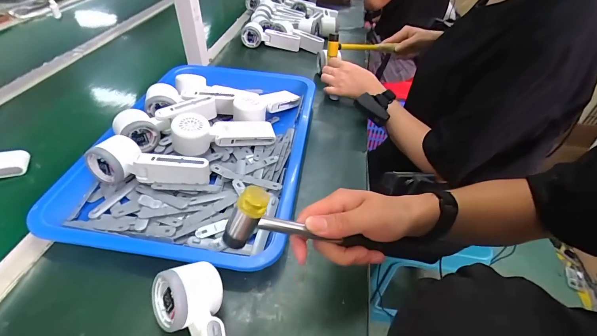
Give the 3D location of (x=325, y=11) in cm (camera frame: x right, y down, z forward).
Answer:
(9.2, -54.1, 105.3)

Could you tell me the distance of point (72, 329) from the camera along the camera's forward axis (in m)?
0.323

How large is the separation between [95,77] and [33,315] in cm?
113.4

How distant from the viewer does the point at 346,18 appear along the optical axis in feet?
3.672

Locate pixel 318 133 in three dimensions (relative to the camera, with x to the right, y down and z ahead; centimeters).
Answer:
(3.9, -6.7, 59.6)

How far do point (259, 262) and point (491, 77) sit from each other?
1.376ft

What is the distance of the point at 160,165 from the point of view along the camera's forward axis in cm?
43.3

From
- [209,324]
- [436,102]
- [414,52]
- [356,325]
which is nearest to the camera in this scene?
[209,324]

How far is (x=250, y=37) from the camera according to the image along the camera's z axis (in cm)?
87.7

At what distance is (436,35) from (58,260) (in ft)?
2.897

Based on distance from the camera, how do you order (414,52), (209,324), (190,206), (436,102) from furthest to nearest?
(414,52)
(436,102)
(190,206)
(209,324)

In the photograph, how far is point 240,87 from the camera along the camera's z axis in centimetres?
70.5

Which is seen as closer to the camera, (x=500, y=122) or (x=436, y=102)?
(x=500, y=122)

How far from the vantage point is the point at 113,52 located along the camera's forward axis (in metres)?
1.162

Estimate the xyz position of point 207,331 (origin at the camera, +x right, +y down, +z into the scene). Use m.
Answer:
(-0.086, 0.153, 0.287)

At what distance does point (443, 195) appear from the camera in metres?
0.352

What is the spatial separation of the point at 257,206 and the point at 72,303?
0.881ft

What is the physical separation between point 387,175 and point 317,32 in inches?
28.25

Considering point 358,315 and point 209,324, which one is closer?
point 209,324

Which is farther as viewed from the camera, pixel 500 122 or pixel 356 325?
pixel 500 122

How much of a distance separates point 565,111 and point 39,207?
748mm

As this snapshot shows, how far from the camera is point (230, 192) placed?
1.461 feet

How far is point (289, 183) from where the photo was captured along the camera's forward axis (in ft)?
1.478
